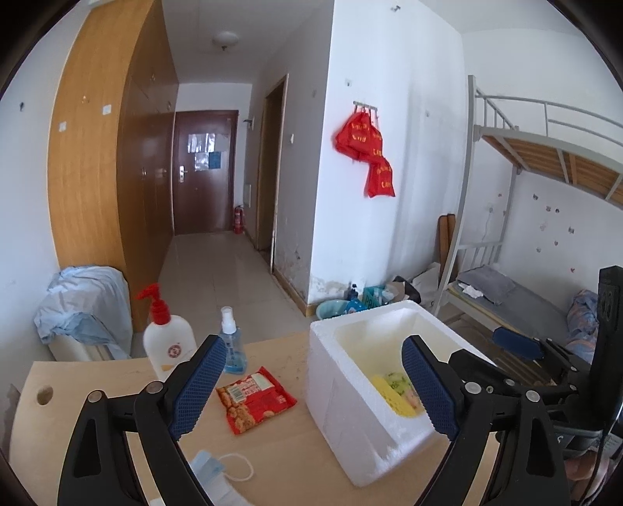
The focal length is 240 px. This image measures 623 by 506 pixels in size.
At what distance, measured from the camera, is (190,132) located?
2865 mm

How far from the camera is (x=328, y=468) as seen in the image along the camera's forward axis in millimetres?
237

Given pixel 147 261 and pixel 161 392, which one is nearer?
pixel 161 392

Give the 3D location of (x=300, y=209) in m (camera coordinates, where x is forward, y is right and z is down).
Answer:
(1.713, -0.093, -0.445)

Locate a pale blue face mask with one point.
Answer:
(212,473)

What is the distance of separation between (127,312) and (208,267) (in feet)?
4.582

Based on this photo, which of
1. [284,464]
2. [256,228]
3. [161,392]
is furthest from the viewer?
[256,228]

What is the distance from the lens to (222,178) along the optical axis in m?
3.421

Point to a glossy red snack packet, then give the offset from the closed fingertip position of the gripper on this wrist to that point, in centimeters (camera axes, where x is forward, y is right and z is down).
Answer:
(255, 399), offset (18.3, -8.6, 15.7)

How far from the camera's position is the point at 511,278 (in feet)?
5.314

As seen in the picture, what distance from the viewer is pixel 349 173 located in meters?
1.488

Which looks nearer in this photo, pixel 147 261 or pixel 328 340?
pixel 328 340

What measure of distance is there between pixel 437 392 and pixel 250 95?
4209mm

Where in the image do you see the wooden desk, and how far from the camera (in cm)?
(280, 459), 24.5 cm

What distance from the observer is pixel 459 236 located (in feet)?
4.128

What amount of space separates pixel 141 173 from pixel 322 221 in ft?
5.080

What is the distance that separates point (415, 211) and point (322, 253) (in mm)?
939

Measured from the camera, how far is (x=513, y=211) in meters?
1.538

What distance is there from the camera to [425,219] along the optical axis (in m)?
1.995

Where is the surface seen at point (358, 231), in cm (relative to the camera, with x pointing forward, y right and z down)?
(171.4, 32.7, -28.5)
